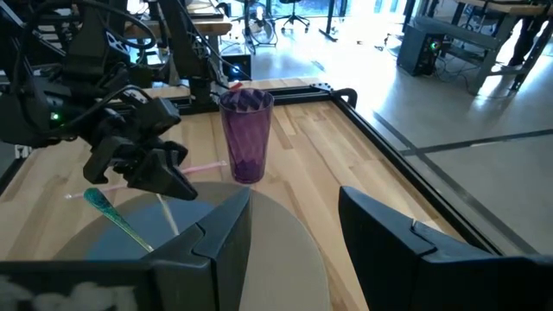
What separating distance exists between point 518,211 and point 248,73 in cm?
207.1

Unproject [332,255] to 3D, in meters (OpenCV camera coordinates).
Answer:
(0.085, 0.149, 0.409)

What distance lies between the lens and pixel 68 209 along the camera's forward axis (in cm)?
46.1

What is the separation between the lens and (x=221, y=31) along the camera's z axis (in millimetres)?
1584

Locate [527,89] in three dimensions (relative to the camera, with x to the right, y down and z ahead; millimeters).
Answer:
(2762, -693, 3032)

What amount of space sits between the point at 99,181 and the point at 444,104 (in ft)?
10.13

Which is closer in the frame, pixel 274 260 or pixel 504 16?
pixel 274 260

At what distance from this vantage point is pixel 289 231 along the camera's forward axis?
44.0 centimetres

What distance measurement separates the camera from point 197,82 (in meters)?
0.69

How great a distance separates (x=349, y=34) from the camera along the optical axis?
4452 millimetres

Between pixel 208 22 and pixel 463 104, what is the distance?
8.298ft

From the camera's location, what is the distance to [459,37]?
9.525 feet

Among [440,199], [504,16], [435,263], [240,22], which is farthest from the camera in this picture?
[240,22]

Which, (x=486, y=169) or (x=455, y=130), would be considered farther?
(x=455, y=130)

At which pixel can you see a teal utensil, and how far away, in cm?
(117, 219), 35.7 cm

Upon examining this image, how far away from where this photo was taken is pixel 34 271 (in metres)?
0.03

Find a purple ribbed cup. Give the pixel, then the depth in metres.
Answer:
[246,134], 0.452 metres

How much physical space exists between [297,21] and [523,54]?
123.74 inches

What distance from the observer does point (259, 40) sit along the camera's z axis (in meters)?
4.09
